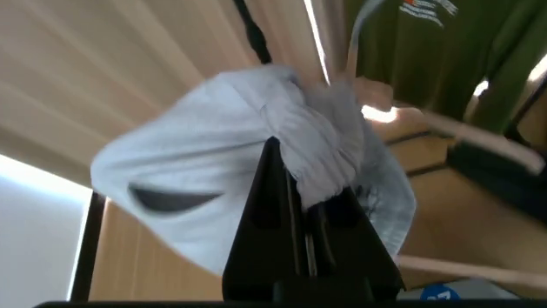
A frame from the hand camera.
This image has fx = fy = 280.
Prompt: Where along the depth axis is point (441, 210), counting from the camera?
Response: 1057 mm, roughly.

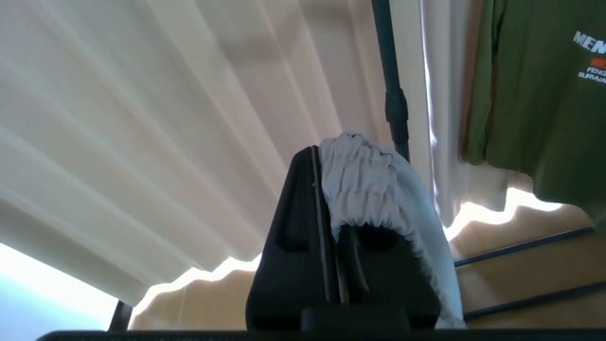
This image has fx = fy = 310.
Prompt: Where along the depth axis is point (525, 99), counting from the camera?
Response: 625 mm, roughly.

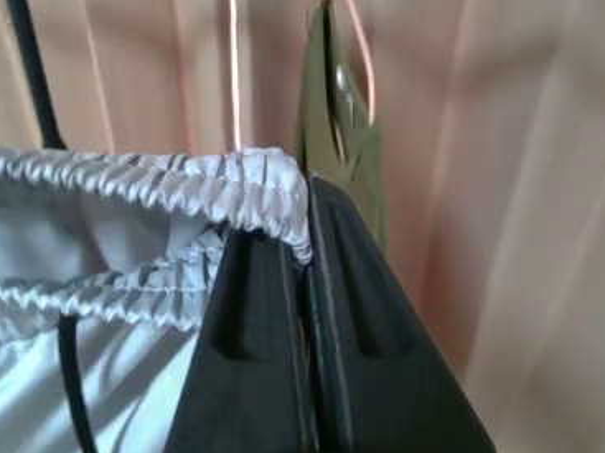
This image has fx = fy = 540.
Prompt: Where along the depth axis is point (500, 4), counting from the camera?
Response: 550 mm, roughly.

